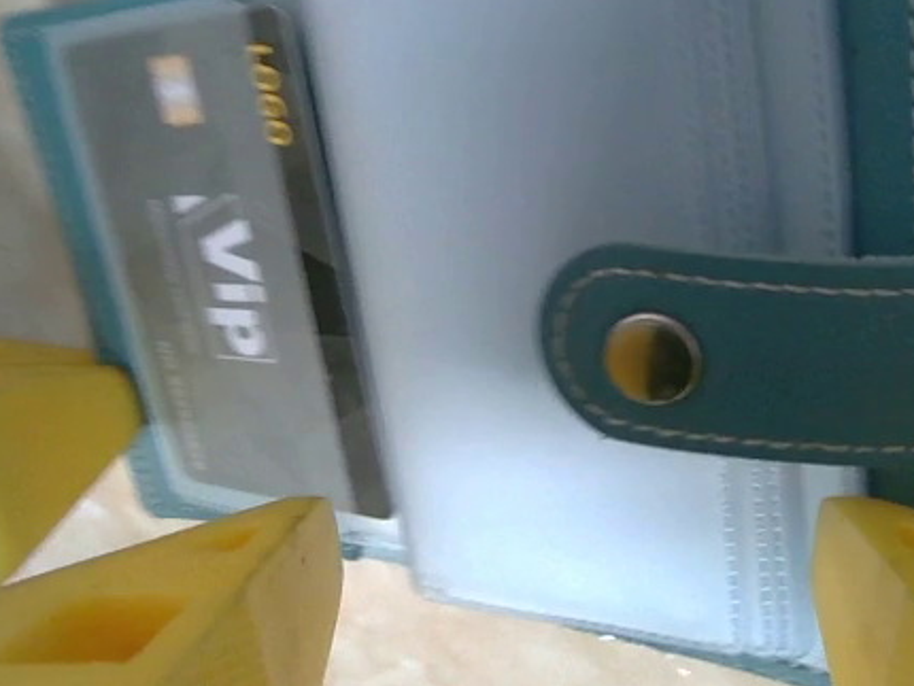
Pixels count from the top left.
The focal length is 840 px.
I need to move sideways to line up with the holder at pixel column 891, row 22, and the move is 3 centimetres to the right.
I need to move sideways to line up with the VIP card at pixel column 211, row 255, and the move is 6 centimetres to the left.
Projected onto the approach axis, the distance from the fingertips to the VIP card at pixel column 211, row 255 comes to 6 centimetres.
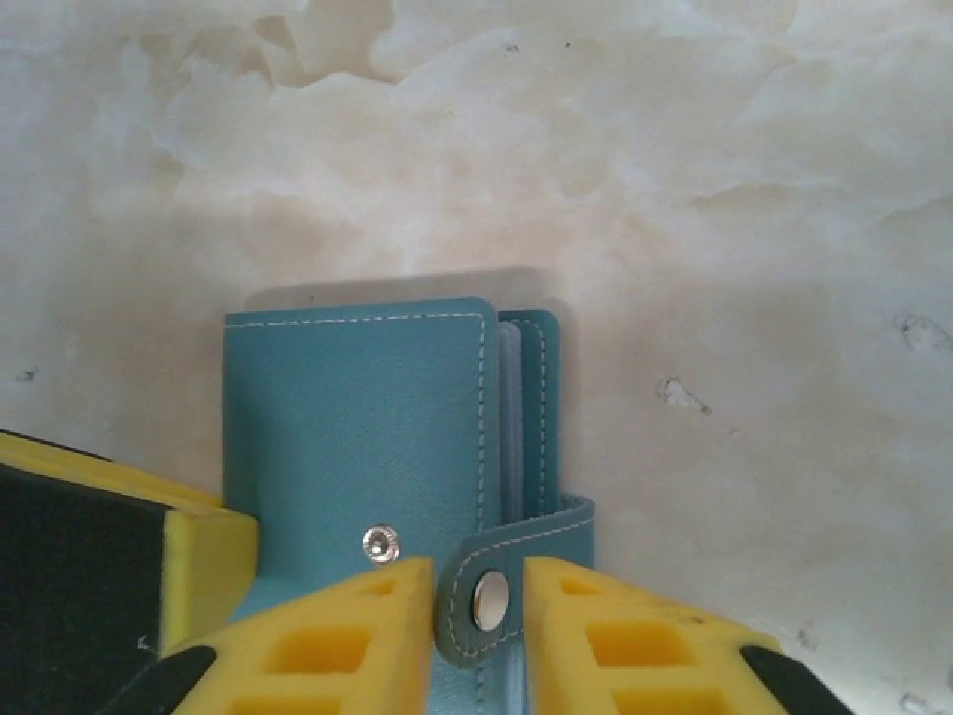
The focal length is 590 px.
I need to move sideways to line up with the wallet at pixel column 352, row 434, and the move is 3 centimetres to the left.
Projected onto the approach axis, the distance from the fingertips to the wallet at pixel column 352, row 434 comes to 4 centimetres.
